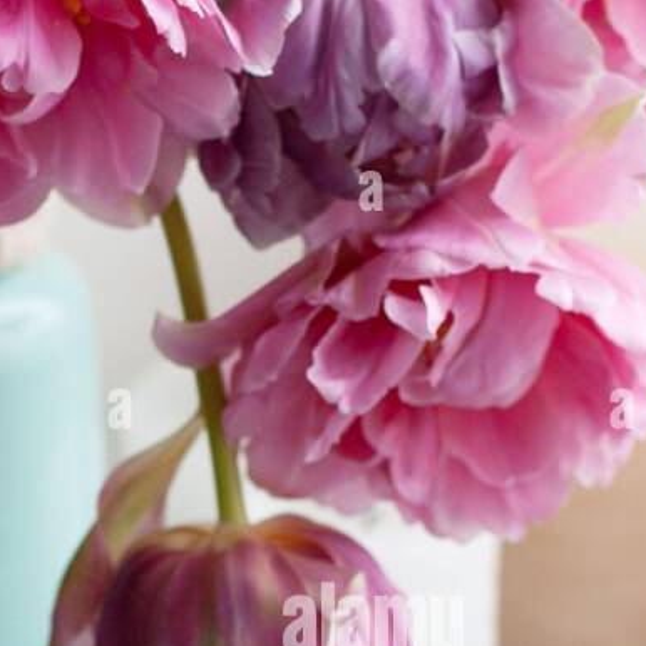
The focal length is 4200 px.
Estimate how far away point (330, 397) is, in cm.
78.3
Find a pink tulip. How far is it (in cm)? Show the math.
Position in the image: (454, 347)
Endpoints: (235, 439), (640, 271)
Span in the image = √((640 − 235)² + (439 − 271)²) = 438 px
True span ≈ 8.3 cm
Depth = focal length × true span / span in the image = 4200 × 8.3 / 438 = 79.6 cm
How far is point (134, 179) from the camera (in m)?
0.786
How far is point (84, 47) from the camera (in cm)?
77.6
